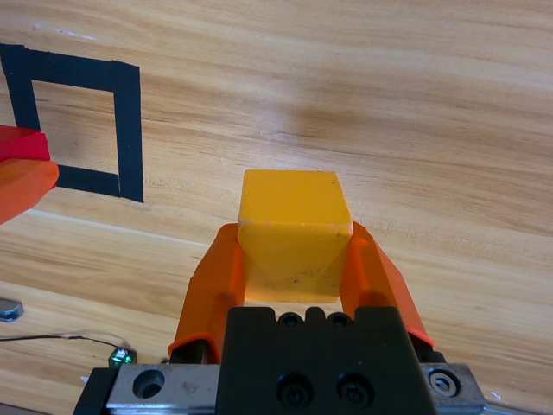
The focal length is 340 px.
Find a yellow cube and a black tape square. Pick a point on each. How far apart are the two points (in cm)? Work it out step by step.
Yellow cube: pixel (295, 220), depth ≈ 12.4 cm
Black tape square: pixel (23, 65), depth ≈ 23.5 cm
Offset across the image ≈ 21.3 cm
Depth offset = 23.5 − 12.4 = 11.1 cm
Distance = √(offset across the image² + depth offset²) = √(21.3² + 11.1²) = 24.0 cm
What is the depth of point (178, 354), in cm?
8.6
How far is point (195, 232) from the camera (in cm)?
27.7
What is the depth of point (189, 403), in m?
0.072
